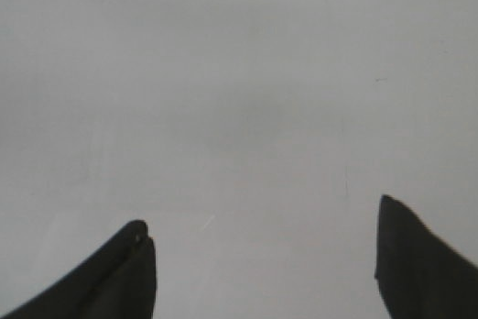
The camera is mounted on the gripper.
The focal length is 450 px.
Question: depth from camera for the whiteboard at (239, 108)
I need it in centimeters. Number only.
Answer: 36.1

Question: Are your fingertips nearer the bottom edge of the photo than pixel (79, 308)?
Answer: no

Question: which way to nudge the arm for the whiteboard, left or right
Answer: left

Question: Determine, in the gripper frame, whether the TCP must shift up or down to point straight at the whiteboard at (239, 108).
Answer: down

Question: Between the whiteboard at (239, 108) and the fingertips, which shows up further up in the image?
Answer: the whiteboard at (239, 108)

